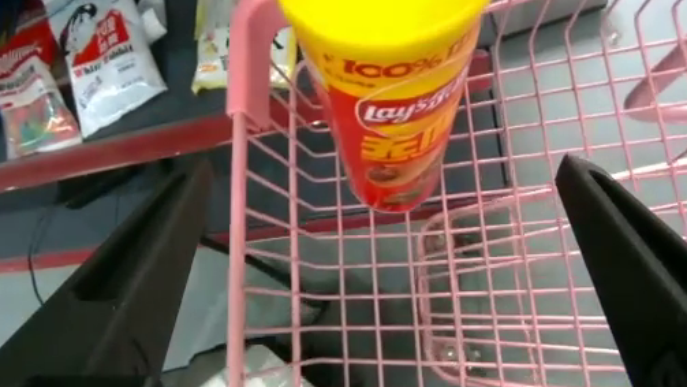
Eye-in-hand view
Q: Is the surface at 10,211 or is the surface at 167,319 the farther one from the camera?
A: The surface at 10,211 is farther.
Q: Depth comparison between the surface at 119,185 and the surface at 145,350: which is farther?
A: The surface at 119,185, by depth.
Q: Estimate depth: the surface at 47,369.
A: The camera is 6.6 cm from the surface at 47,369.
